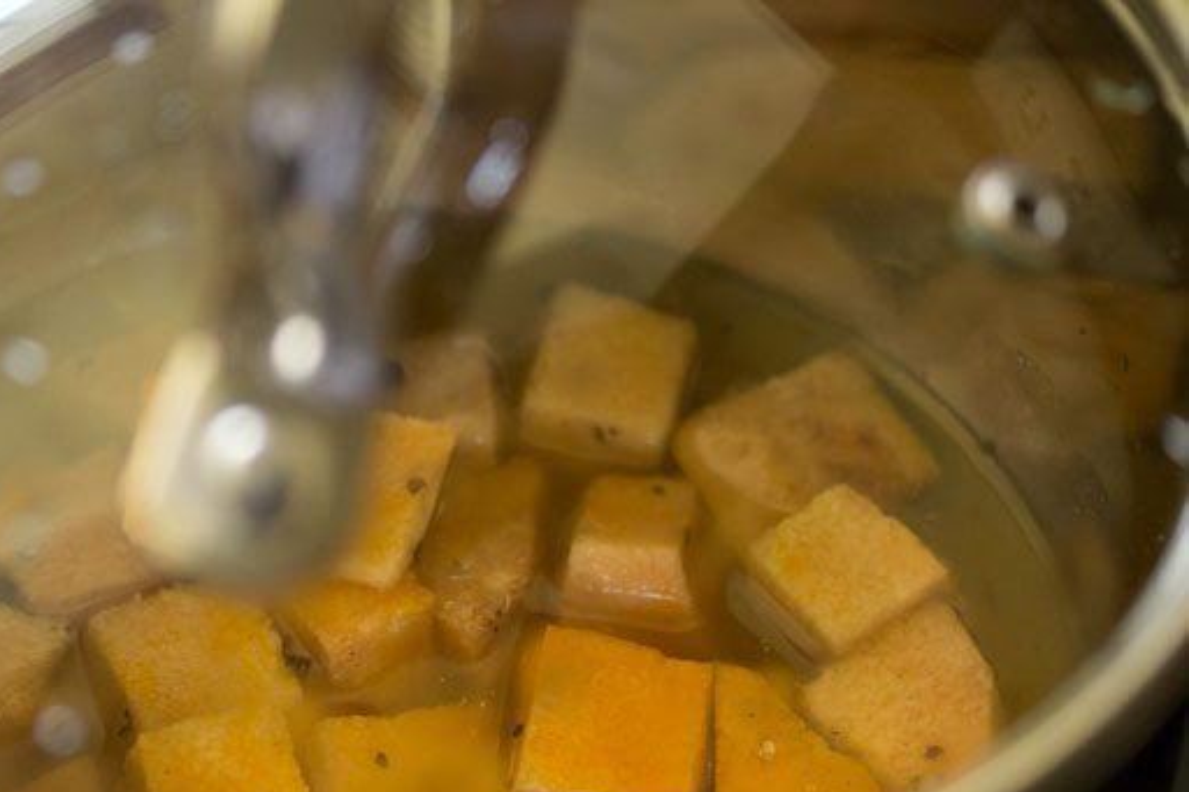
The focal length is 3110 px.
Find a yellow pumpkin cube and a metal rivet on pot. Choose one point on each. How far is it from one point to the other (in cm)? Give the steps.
Yellow pumpkin cube: pixel (800, 447), depth ≈ 44.5 cm
Metal rivet on pot: pixel (1013, 214), depth ≈ 42.2 cm
Gap across the image ≈ 4.1 cm
Depth gap = 44.5 - 42.2 = 2.3 cm
Total distance = √(gap across the image² + depth gap²) = √(4.1² + 2.3²) = 4.7 cm
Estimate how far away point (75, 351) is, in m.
0.45
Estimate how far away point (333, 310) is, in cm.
32.4
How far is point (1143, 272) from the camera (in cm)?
40.3
